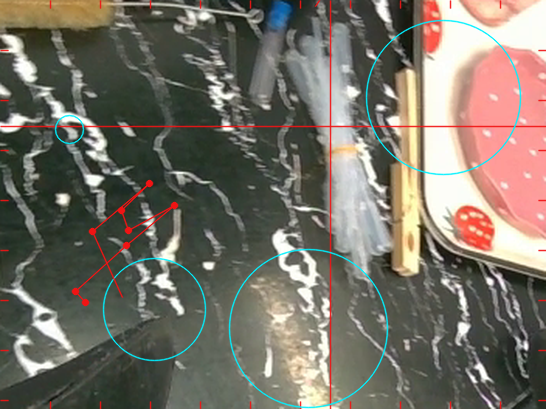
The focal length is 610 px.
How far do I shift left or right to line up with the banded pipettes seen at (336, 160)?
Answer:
17 millimeters left
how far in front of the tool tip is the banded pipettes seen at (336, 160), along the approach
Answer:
247 millimeters
